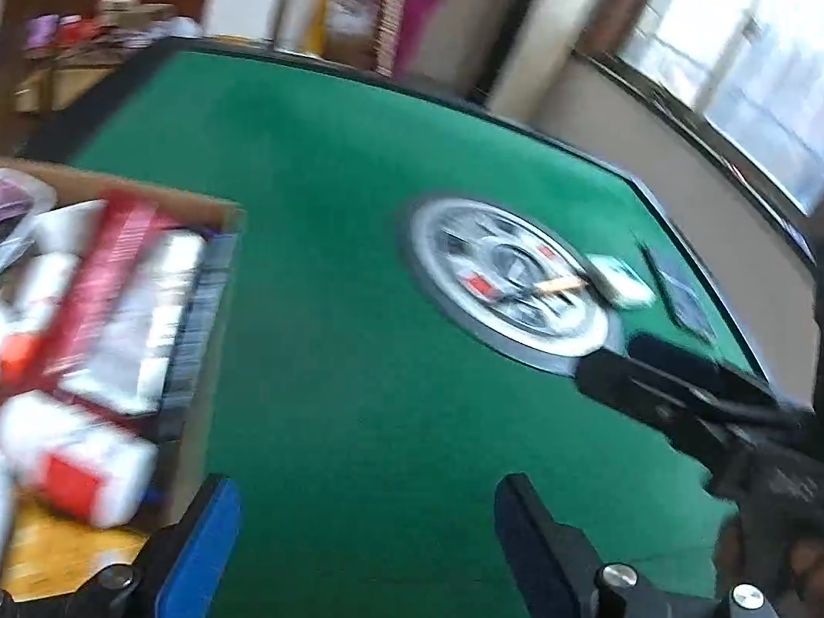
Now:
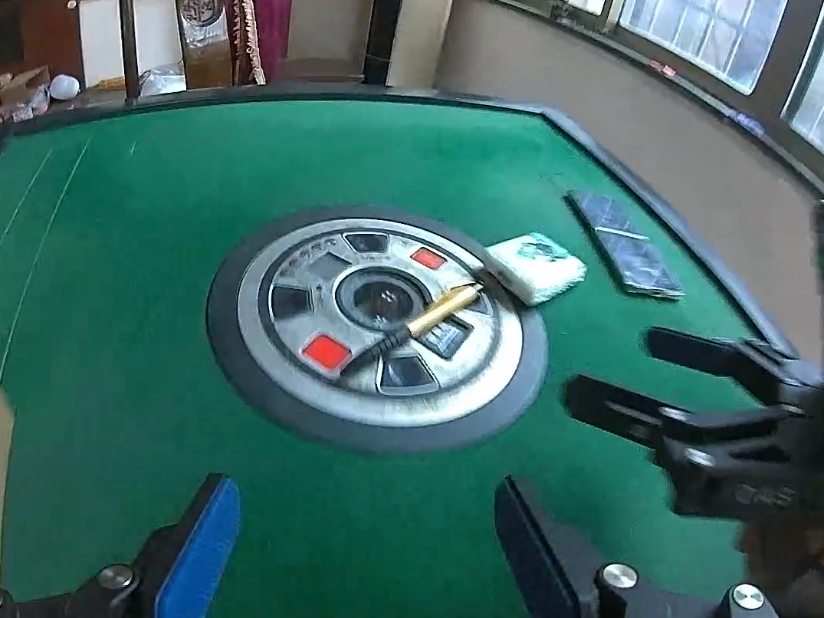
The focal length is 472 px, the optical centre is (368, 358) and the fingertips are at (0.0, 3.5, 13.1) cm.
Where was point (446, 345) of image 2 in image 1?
[557, 309]
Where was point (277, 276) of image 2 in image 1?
[440, 223]
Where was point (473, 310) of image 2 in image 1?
[575, 295]
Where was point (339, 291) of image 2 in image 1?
[487, 250]
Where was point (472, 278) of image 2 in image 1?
[575, 274]
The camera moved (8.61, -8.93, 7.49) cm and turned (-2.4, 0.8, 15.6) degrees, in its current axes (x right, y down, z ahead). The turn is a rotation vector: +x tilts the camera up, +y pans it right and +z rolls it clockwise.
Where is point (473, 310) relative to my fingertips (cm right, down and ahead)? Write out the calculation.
Same point in image 1: (575, 295)
Lens distortion: too large to triangulate
Depth by eye ≈ 32.7 cm
Right of the camera = (x - centre x) · depth / focal length = (473 - 368) · 32.7 / 472 = 7.3 cm
Down from the camera = (y - centre y) · depth / focal length = (310 - 358) · 32.7 / 472 = -3.3 cm
From the fingertips = (right, down, depth) - fingertips = (7.3, -3.3, 32.7) - (0.0, 3.5, 13.1) = (7.3, -6.8, 19.6) cm
Between the fingers? no
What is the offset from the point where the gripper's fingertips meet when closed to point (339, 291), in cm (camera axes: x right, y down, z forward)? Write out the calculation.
Same point in image 1: (487, 250)
Lens distortion: small
With the camera's turn undone = (487, 250) rotated by (2.4, -0.8, -15.6) degrees = (445, 202)
Shift in x = 445 - 339 = 106 px
Pixels from centre = 445 - 368 = 77 px
Depth = (focal length · move right - pixels from centre · move ahead) / shift = (472 · 8.61 - 77 · 7.49) / 106 = (4063.92 - 576.73) / 106 = 3487.19 / 106 = 32.9 cm
Right of the camera = (x - centre x) · depth / focal length = (339 - 368) · 32.9 / 472 = -2.0 cm
Down from the camera = (y - centre y) · depth / focal length = (291 - 358) · 32.9 / 472 = -4.7 cm
From the fingertips = (right, down, depth) - fingertips = (-2.0, -4.7, 32.9) - (0.0, 3.5, 13.1) = (-2.0, -8.2, 19.8) cm
Between the fingers? no
